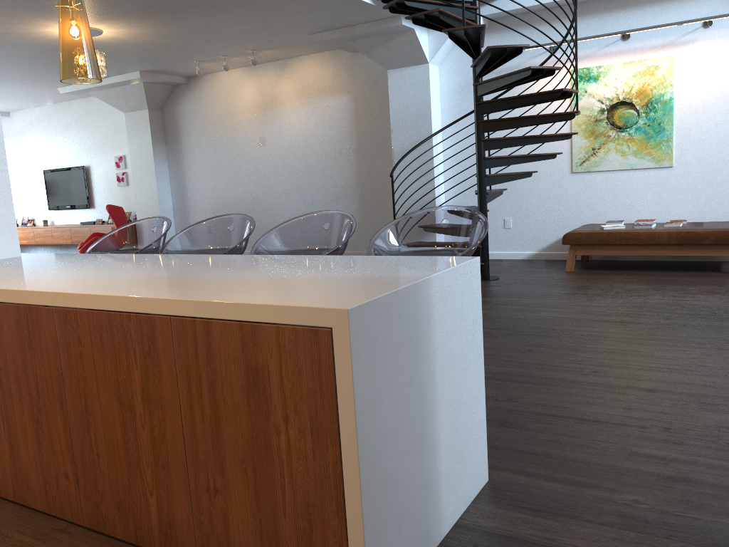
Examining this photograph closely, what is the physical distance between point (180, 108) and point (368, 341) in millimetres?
10050

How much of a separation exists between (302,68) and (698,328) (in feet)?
22.4

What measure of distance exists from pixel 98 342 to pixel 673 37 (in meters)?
6.99

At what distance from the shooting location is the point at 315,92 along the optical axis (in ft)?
30.4

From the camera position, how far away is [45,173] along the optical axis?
1272cm

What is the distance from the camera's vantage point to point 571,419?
292 cm

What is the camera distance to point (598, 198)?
7521 mm

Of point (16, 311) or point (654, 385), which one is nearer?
point (16, 311)

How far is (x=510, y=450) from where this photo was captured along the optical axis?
264 centimetres

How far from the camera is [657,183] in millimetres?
7169

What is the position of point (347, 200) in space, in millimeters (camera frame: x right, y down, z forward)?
(-257, -1075, 9302)

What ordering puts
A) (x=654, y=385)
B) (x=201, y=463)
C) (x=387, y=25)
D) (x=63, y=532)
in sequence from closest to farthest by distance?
(x=201, y=463) → (x=63, y=532) → (x=654, y=385) → (x=387, y=25)

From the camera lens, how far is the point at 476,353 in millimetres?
2265

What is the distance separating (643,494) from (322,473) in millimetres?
1267

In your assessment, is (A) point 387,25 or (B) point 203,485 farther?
(A) point 387,25

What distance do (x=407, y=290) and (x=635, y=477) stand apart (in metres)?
1.27

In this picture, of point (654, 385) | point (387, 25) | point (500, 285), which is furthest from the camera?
point (387, 25)

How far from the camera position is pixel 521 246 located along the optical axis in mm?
8091

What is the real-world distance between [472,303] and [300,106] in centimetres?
780

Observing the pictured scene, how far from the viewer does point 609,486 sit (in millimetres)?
2296

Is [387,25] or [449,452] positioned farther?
[387,25]

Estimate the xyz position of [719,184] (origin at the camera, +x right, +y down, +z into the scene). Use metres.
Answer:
(3.86, -0.97, 6.86)

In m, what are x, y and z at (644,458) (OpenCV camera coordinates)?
(1.11, 0.73, 2.50)
